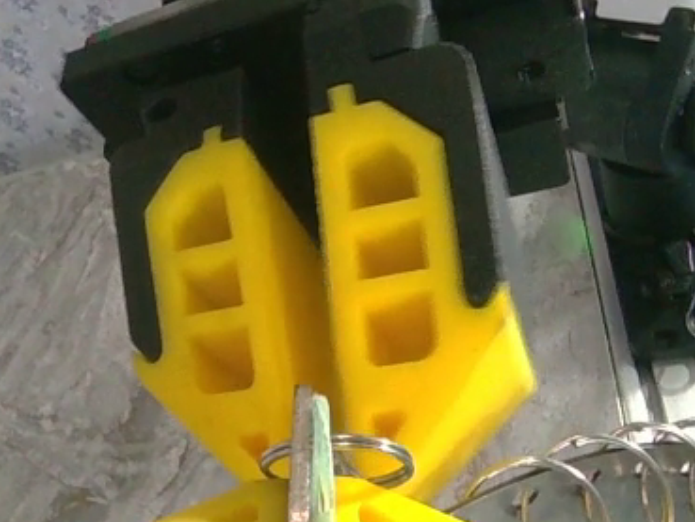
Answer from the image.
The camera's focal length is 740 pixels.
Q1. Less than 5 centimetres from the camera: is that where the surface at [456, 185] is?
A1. no

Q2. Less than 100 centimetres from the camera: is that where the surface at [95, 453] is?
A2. yes

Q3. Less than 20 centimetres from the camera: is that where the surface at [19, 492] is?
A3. no

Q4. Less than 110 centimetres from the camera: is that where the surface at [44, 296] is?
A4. yes

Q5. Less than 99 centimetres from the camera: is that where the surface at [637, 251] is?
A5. yes

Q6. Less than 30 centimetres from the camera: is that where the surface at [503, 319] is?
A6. yes

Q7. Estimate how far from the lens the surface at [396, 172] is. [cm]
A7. 11.6

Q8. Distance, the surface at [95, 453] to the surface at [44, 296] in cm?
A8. 19.6

